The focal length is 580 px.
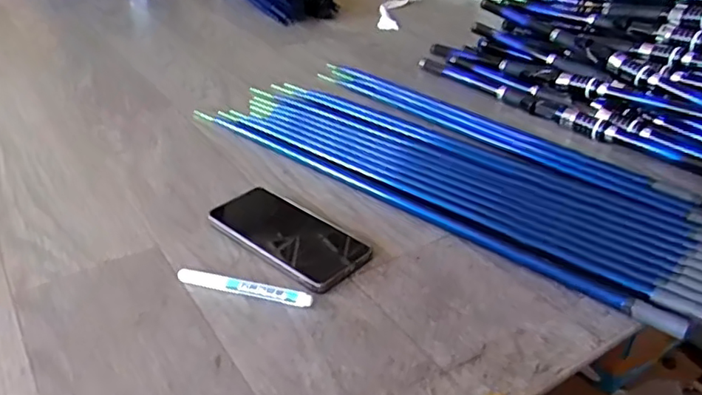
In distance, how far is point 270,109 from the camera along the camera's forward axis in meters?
0.83

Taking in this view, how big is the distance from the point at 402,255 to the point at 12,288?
34.4 centimetres

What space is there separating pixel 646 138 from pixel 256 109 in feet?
1.69

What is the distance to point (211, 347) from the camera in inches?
17.70

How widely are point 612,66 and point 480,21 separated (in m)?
0.27

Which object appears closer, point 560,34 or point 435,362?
point 435,362

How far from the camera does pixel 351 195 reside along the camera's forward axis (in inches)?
24.85

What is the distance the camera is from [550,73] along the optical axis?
856 millimetres

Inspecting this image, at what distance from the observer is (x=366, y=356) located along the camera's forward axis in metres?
0.44

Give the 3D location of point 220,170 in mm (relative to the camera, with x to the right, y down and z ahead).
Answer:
(-152, -31, 681)

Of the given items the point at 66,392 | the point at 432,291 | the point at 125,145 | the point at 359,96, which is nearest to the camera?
the point at 66,392

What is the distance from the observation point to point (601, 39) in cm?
86.3

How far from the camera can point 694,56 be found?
76.2 cm

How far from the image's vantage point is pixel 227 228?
1.828 feet

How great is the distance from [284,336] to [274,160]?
0.940ft

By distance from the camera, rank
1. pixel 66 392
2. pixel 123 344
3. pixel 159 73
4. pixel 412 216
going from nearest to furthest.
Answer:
pixel 66 392
pixel 123 344
pixel 412 216
pixel 159 73

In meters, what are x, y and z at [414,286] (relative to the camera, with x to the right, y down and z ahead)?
(0.056, 0.078, 0.515)

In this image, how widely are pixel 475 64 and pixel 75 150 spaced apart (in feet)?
1.99

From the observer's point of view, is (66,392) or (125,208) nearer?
(66,392)

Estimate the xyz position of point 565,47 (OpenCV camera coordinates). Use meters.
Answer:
(0.325, -0.227, 0.886)

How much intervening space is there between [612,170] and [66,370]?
598 millimetres

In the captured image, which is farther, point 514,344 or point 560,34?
point 560,34

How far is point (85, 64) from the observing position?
0.97 metres
